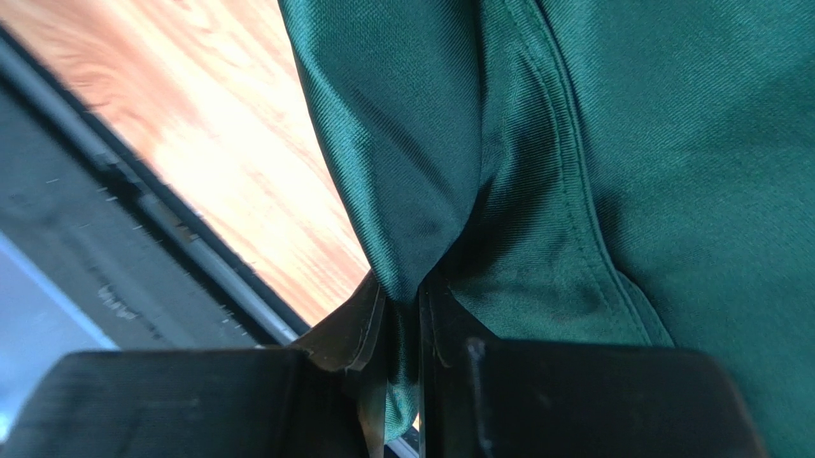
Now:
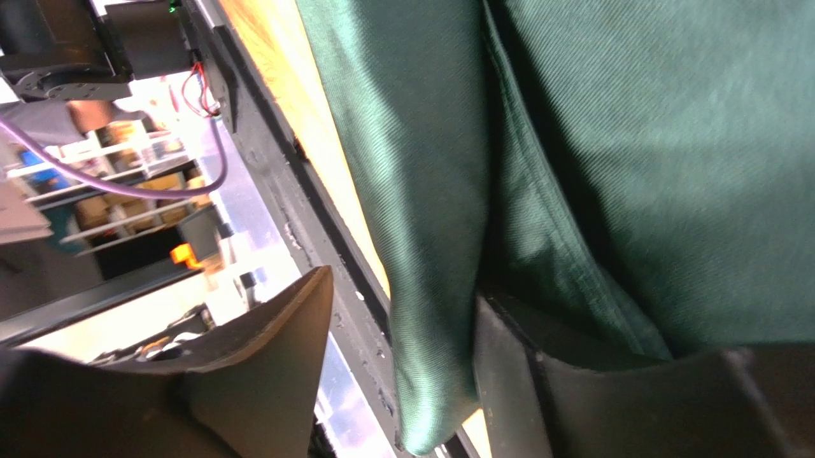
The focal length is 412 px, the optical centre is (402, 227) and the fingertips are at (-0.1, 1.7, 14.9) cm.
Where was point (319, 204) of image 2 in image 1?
[177, 249]
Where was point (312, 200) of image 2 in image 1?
[165, 244]
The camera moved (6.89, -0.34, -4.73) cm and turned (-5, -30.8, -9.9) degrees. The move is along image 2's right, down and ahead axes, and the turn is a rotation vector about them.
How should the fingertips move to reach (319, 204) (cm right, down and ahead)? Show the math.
In image 1: (177, 249)
Lens distortion: small
Without the rotation = (177, 249) rotated by (5, 30.8, 9.9) degrees = (419, 196)
Parallax in x = 419 - 319 = 100 px
Pixels from centre = 419 - 402 = 17 px
Depth = (focal length · move right - pixels from centre · move ahead) / parallax = (412 · 6.89 - 17 · (-4.73)) / 100 = (2838.68 - (-80.41)) / 100 = 2919.09 / 100 = 29.2 cm
Right of the camera = (x - centre x) · depth / focal length = (319 - 402) · 29.2 / 412 = -5.9 cm
Down from the camera = (y - centre y) · depth / focal length = (204 - 227) · 29.2 / 412 = -1.6 cm
From the fingertips = (right, down, depth) - fingertips = (-5.9, -1.6, 29.2) - (-0.1, 1.7, 14.9) = (-5.8, -3.3, 14.3) cm
Between the fingers? no
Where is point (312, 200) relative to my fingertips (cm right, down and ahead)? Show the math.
In image 1: (165, 244)
Lens distortion: small
Without the rotation = (165, 244) rotated by (5, 30.8, 9.9) degrees = (411, 190)
Parallax in x = 411 - 312 = 99 px
Pixels from centre = 411 - 402 = 9 px
Depth = (focal length · move right - pixels from centre · move ahead) / parallax = (412 · 6.89 - 9 · (-4.73)) / 99 = (2838.68 - (-42.57)) / 99 = 2881.25 / 99 = 29.1 cm
Right of the camera = (x - centre x) · depth / focal length = (312 - 402) · 29.1 / 412 = -6.4 cm
Down from the camera = (y - centre y) · depth / focal length = (200 - 227) · 29.1 / 412 = -1.9 cm
From the fingertips = (right, down, depth) - fingertips = (-6.4, -1.9, 29.1) - (-0.1, 1.7, 14.9) = (-6.3, -3.6, 14.2) cm
Between the fingers? no
